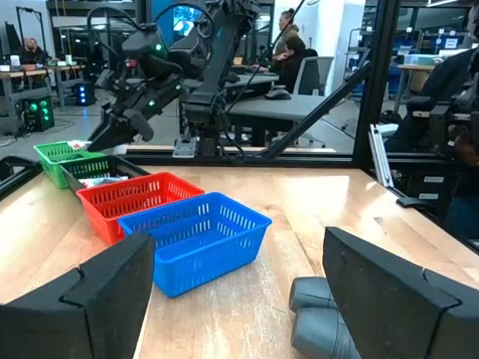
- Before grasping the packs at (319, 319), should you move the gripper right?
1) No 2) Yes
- 2) Yes
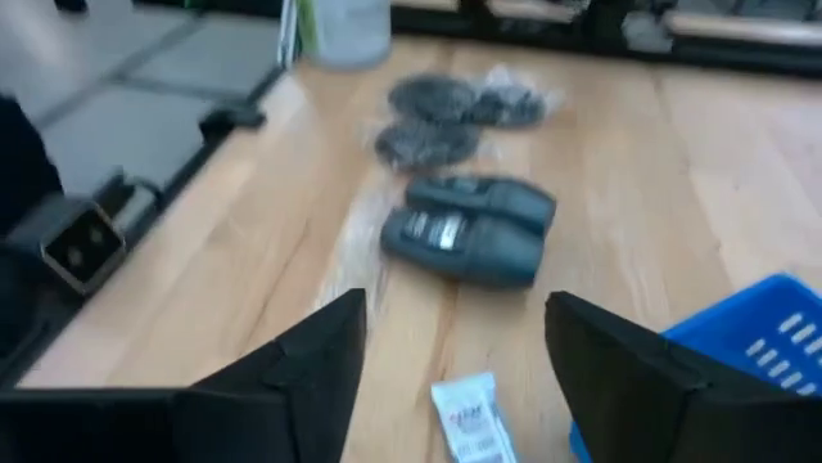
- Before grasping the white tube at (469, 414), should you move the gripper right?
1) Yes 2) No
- 1) Yes
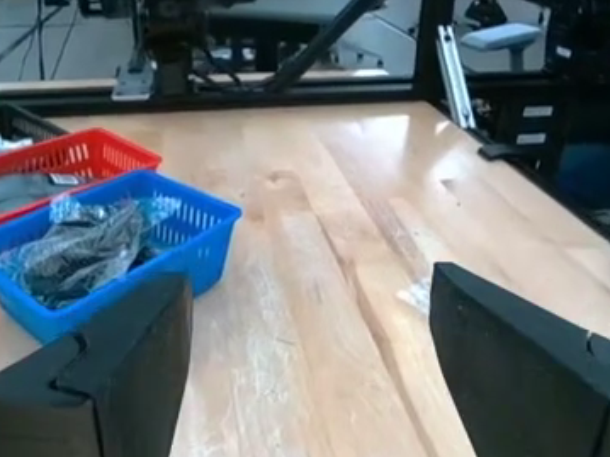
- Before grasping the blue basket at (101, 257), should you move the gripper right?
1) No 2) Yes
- 1) No
